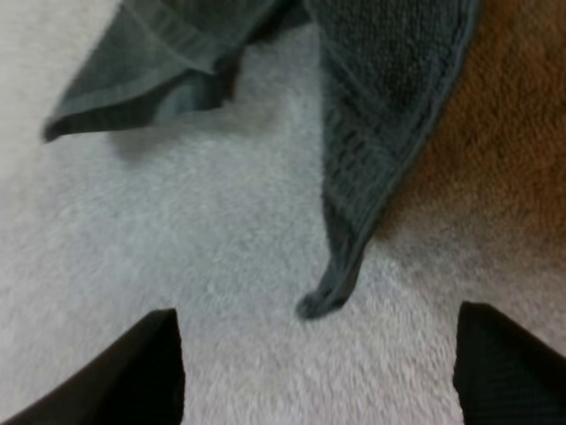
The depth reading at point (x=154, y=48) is 10 inches.
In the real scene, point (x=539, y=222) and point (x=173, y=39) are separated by 7 inches, point to point.
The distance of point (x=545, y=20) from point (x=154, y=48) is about 7 inches.
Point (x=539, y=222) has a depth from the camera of 8 inches.
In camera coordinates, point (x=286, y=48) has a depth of 10 inches.
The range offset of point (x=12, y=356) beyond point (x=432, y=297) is 6 inches.
